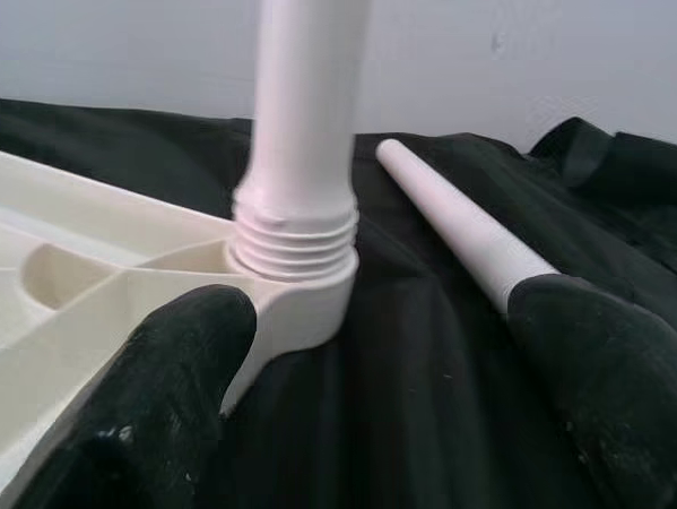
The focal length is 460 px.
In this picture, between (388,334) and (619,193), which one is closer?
(388,334)

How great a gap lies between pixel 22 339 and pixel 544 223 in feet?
0.81

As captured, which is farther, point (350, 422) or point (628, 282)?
point (628, 282)

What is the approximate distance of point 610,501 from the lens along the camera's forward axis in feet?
0.22

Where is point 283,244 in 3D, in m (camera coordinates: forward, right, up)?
(0.141, -0.017, 0.003)

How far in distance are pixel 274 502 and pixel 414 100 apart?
414 millimetres

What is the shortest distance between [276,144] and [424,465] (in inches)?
3.91

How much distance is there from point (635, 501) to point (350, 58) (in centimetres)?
11.8

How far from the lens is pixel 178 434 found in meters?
0.06

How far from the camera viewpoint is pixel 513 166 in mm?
366

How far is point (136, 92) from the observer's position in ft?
1.36

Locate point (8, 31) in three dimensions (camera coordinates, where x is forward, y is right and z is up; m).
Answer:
(0.388, -0.280, 0.189)

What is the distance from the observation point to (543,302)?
88 mm

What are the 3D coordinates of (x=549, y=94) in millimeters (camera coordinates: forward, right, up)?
(467, 220, 167)

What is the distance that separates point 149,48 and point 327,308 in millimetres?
356

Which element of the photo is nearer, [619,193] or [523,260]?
[523,260]

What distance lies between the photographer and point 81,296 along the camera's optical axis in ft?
0.41

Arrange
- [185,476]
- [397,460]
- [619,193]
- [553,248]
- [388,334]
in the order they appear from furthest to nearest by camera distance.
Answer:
[619,193], [553,248], [388,334], [397,460], [185,476]

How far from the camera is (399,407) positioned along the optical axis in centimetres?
13.6

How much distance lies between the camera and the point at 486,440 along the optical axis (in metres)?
0.13

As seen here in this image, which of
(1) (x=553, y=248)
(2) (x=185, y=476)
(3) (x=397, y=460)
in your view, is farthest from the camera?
(1) (x=553, y=248)

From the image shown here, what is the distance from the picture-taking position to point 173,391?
0.07 m

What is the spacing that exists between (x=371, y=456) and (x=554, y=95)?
46.5cm
